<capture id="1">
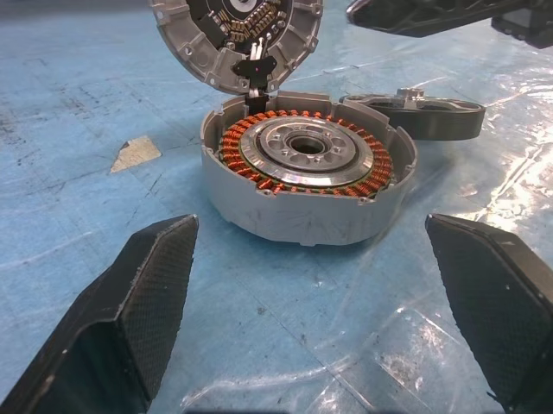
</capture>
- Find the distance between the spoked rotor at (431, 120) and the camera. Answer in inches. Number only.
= 6.8
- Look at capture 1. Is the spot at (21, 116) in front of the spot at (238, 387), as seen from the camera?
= No
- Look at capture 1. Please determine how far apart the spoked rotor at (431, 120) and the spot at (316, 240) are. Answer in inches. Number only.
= 3.7
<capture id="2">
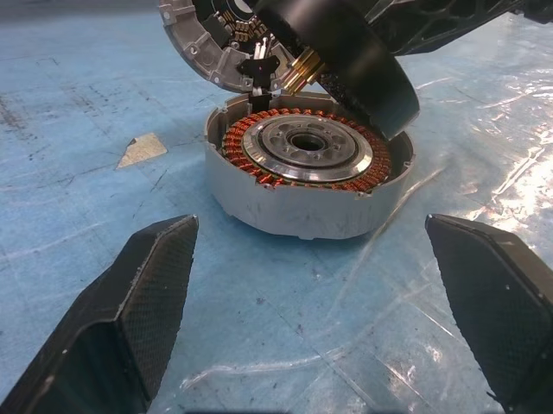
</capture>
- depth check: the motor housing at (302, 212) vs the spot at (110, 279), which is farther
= motor housing at (302, 212)
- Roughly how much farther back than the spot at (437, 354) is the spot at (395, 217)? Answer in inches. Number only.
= 2.0
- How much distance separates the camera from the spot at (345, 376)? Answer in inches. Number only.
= 4.2
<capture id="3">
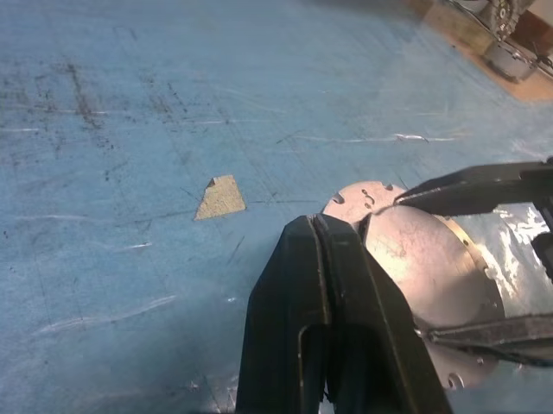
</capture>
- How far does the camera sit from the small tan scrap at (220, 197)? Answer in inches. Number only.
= 7.1
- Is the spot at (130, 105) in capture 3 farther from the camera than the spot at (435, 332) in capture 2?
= Yes
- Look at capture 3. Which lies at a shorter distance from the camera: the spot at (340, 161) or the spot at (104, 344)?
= spot at (104, 344)
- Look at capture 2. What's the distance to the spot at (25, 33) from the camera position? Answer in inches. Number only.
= 12.7
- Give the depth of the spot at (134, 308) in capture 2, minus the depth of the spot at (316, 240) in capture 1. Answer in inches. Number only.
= -2.6
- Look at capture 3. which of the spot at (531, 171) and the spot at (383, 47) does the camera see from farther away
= spot at (383, 47)
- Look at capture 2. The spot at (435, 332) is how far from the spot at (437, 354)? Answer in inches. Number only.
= 0.3
